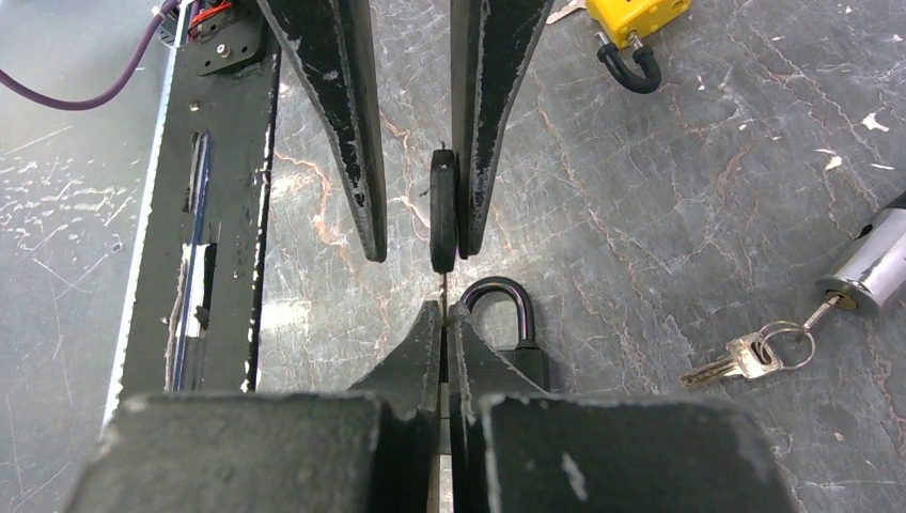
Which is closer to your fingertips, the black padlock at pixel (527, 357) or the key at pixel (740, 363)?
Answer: That's the black padlock.
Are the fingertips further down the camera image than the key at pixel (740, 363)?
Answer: No.
